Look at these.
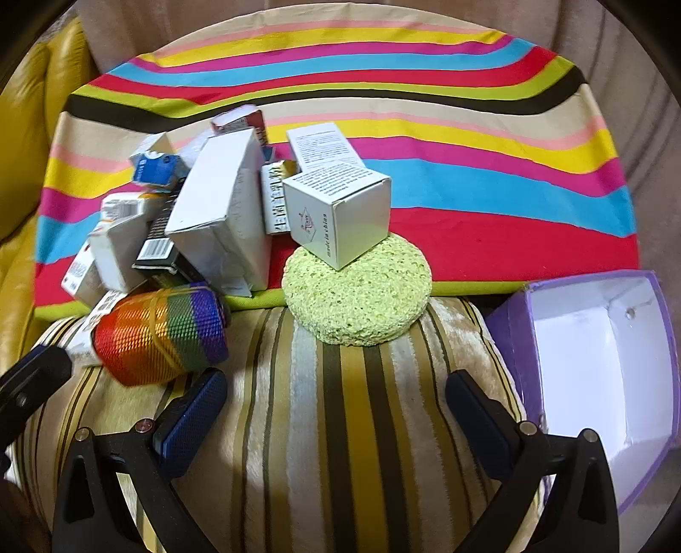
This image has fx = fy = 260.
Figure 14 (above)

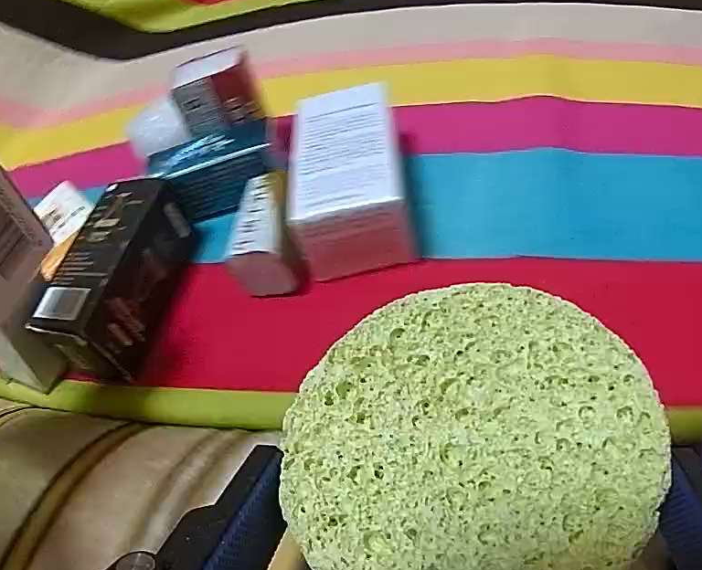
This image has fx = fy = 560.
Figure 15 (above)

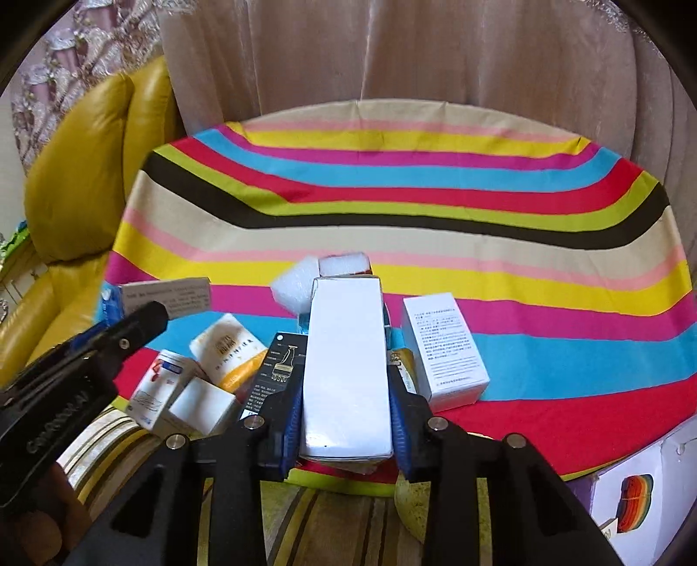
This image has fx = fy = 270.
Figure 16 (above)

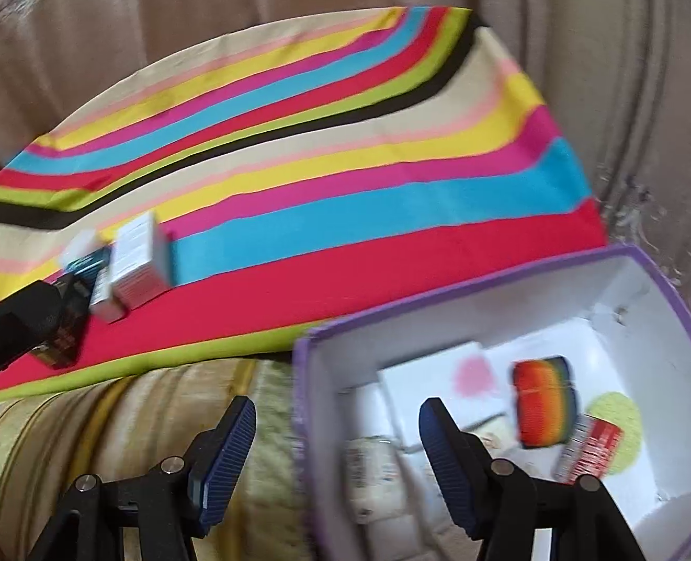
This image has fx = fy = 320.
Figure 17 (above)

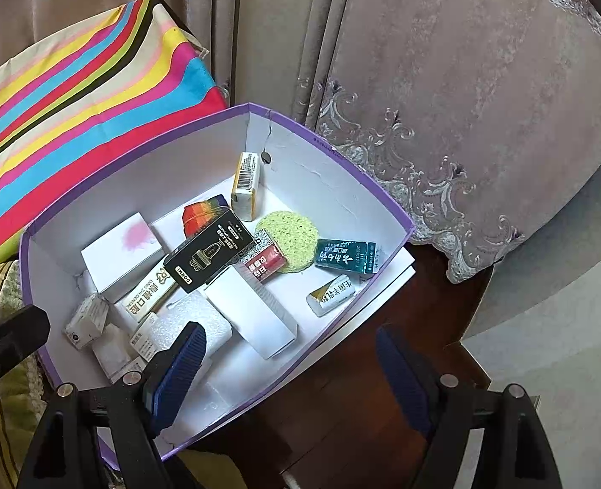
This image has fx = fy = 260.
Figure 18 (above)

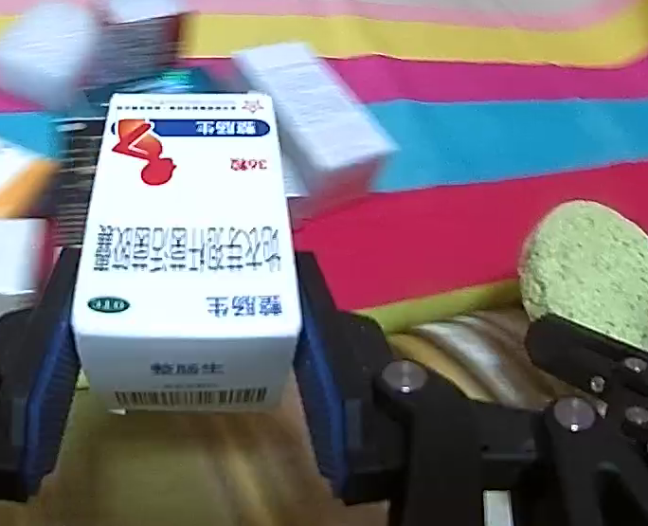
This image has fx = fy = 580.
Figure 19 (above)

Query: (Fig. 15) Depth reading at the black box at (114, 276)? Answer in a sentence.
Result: The z-distance from the camera to the black box at (114, 276) is 209 mm.
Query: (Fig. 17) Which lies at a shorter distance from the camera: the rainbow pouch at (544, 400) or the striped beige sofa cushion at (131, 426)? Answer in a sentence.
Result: In the depth comparison of the rainbow pouch at (544, 400) and the striped beige sofa cushion at (131, 426), the closer one is the striped beige sofa cushion.
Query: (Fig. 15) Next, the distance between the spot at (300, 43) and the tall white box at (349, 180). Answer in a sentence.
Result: Between the spot at (300, 43) and the tall white box at (349, 180), the distance is 209 mm.
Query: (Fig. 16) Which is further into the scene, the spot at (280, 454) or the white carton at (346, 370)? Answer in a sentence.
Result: In terms of distance to the camera, between the spot at (280, 454) and the white carton at (346, 370) the larger belongs to the white carton at (346, 370).
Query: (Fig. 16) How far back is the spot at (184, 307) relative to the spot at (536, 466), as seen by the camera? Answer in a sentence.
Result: Relative to the camera, the spot at (184, 307) is deeper than the spot at (536, 466) by 95 mm.
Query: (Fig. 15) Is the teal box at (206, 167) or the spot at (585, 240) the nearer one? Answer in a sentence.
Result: Between the teal box at (206, 167) and the spot at (585, 240), the one that comes first in depth is the spot at (585, 240).
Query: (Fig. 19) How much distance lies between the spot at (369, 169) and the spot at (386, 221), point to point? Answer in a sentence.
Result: The direct distance between the spot at (369, 169) and the spot at (386, 221) works out to 30 mm.
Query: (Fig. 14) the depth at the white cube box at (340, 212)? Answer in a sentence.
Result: The distance from the camera to the white cube box at (340, 212) is 108 mm.
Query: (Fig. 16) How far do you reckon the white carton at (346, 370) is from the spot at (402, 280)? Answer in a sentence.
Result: The distance separating the white carton at (346, 370) and the spot at (402, 280) is roughly 180 mm.
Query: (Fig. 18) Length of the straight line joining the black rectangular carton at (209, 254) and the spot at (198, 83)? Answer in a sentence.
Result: Going straight from the black rectangular carton at (209, 254) to the spot at (198, 83) covers 234 mm.
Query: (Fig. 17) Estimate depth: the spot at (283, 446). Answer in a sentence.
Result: Seen from the camera, the spot at (283, 446) lies at a depth of 149 mm.
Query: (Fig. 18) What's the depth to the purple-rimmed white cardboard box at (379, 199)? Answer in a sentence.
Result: The purple-rimmed white cardboard box at (379, 199) has a depth from the camera of 236 mm.
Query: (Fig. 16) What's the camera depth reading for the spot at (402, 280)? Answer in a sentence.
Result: Measured from the camera, the spot at (402, 280) is 265 mm away.
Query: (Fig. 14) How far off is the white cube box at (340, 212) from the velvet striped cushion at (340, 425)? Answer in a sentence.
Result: The distance of the velvet striped cushion at (340, 425) from the white cube box at (340, 212) is about 84 mm.
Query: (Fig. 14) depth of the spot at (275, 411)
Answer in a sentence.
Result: Looking through the camera, the spot at (275, 411) is about 90 mm away.
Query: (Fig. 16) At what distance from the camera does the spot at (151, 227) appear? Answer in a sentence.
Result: The distance between the lens and the spot at (151, 227) is 304 mm.
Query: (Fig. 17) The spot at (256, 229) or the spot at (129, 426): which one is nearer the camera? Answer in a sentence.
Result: In the comparison between the spot at (256, 229) and the spot at (129, 426), the closer to the camera is the spot at (129, 426).
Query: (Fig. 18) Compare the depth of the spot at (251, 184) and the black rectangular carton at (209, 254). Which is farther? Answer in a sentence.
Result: Between the black rectangular carton at (209, 254) and the spot at (251, 184), the one that lies farther from the camera is the spot at (251, 184).
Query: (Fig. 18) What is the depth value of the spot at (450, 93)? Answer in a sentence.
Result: Looking through the camera, the spot at (450, 93) is about 549 mm away.
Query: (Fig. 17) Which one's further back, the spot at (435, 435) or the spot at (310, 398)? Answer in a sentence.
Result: Of the spot at (435, 435) and the spot at (310, 398), the one with the larger depth is the spot at (310, 398).
